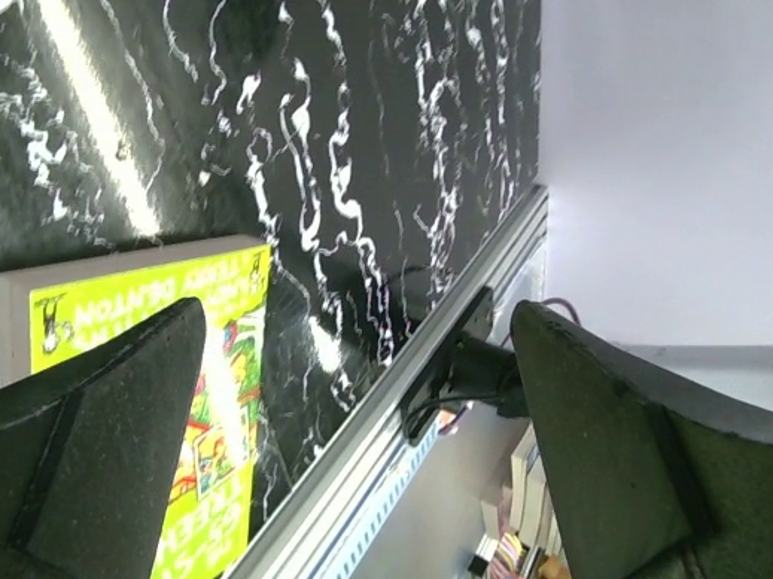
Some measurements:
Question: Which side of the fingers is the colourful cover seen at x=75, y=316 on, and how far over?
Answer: That's 11.4 cm to the left.

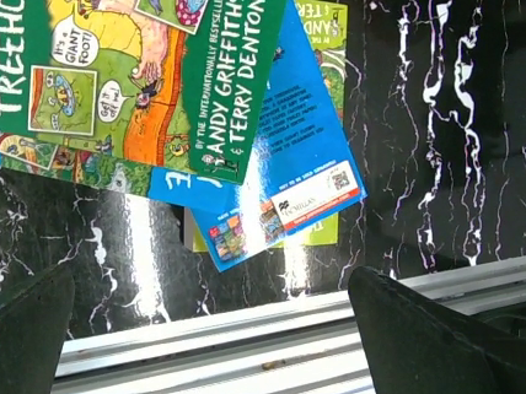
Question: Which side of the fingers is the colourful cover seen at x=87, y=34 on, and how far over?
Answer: That's 8.1 cm to the left.

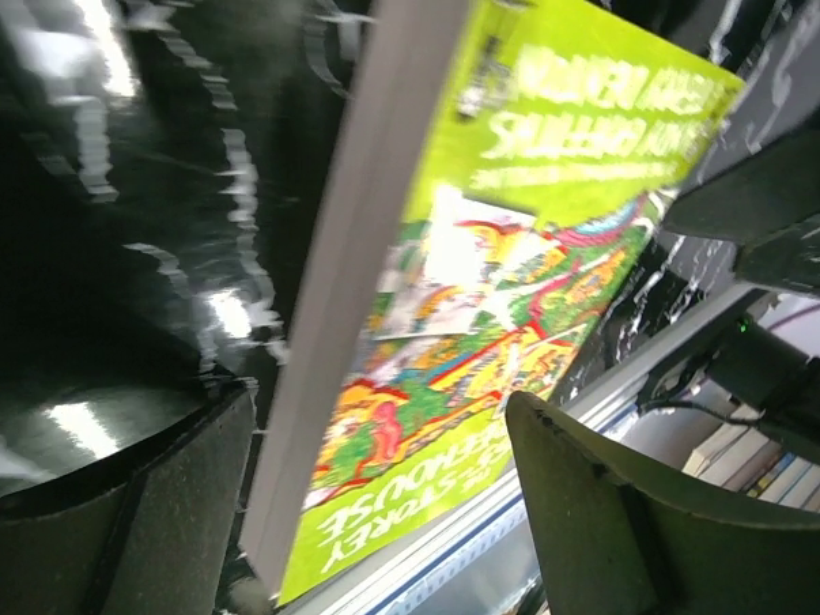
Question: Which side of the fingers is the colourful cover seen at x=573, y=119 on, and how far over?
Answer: That's 4.5 cm to the right.

